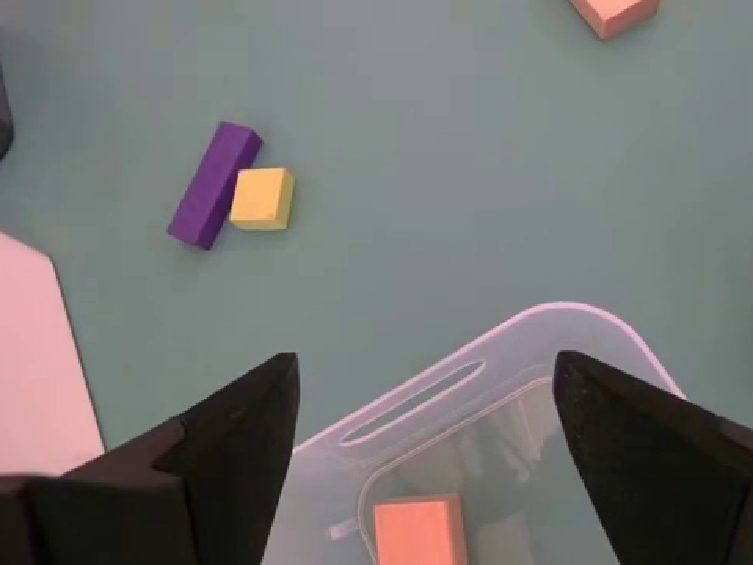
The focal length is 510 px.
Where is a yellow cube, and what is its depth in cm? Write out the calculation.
Location: (261, 200)
Edge pixels: (258, 231), (265, 169)
Size in pixels = sqrt((265 - 258)^2 + (231 - 169)^2) = 62 px
Real size: about 3.5 cm
Depth = focal length * real size / size in pixels = 510 * 3.5 / 62 = 28.8 cm
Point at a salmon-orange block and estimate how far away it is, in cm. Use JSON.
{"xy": [421, 531], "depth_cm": 19.1}
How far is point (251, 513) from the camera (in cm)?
7.8
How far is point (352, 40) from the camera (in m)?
0.314
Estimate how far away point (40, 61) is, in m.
0.420
